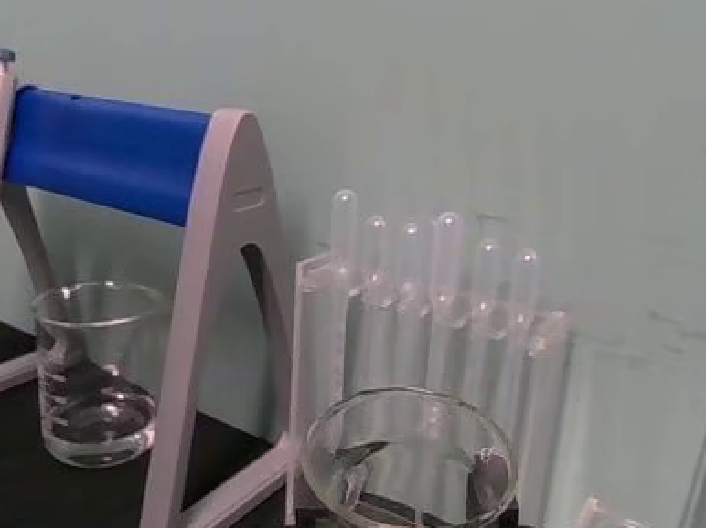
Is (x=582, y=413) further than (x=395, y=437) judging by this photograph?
Yes

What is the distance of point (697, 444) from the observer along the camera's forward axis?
390 mm

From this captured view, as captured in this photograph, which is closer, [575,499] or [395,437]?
[395,437]

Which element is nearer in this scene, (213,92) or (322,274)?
(322,274)

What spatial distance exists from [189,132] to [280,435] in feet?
0.870

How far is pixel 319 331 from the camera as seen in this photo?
451 mm

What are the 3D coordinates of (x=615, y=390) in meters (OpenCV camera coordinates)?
(0.151, 0.073, 0.410)

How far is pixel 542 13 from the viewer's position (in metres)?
0.384

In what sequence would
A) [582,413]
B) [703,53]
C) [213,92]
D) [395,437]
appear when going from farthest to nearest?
[213,92]
[582,413]
[703,53]
[395,437]

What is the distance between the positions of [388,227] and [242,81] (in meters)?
0.182

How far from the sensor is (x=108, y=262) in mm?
655

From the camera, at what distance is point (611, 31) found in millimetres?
366

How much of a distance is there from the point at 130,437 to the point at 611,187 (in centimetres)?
38.6

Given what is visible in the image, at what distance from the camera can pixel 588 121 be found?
0.384 metres

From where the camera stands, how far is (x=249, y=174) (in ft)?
1.390

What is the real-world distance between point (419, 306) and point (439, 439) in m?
0.240

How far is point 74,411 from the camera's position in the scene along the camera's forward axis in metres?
0.523

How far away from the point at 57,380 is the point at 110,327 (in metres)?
0.060

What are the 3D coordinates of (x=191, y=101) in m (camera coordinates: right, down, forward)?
(-0.123, -0.124, 0.549)

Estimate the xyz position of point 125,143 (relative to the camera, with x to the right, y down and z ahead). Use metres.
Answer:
(-0.143, -0.076, 0.455)

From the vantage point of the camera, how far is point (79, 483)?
51.7 centimetres

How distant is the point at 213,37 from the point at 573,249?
0.982 feet

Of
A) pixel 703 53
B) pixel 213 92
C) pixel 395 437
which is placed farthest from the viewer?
pixel 213 92
